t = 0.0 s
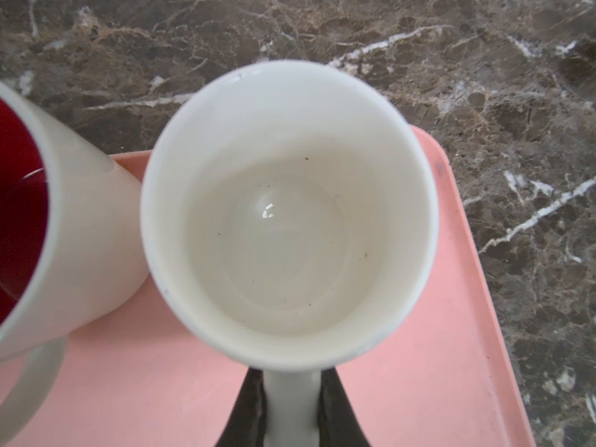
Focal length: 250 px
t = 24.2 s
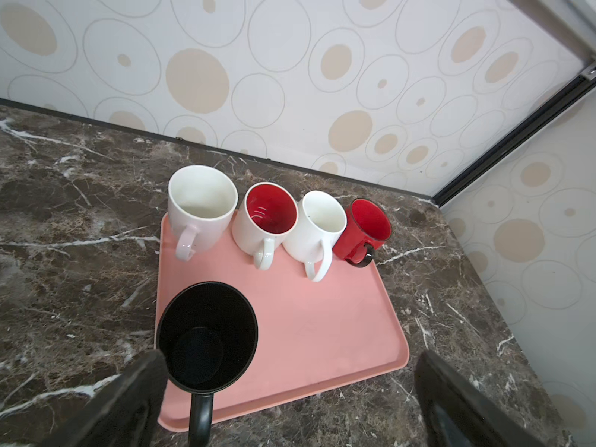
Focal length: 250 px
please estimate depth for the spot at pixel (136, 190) About 376 millimetres from the camera.
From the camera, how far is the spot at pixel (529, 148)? It's 656 millimetres away.
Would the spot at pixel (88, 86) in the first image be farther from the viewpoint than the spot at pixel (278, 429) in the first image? Yes
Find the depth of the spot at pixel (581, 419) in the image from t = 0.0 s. Its depth is about 174 millimetres.
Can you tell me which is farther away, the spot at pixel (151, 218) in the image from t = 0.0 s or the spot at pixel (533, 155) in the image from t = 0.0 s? The spot at pixel (533, 155) in the image from t = 0.0 s is further away.
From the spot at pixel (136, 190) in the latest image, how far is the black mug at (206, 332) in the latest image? Around 231 millimetres, point to point.
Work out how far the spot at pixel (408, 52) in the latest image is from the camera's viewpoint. I'd say 468 millimetres.
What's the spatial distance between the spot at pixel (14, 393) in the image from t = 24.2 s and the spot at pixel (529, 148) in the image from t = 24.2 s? Close to 1007 millimetres.
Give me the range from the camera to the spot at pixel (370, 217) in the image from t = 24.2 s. That's 478 millimetres.
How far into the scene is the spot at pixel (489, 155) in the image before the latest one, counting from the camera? Depth: 202 millimetres.
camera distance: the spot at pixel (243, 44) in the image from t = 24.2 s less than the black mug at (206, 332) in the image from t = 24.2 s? No
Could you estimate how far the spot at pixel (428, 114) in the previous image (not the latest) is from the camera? 200 millimetres, roughly.
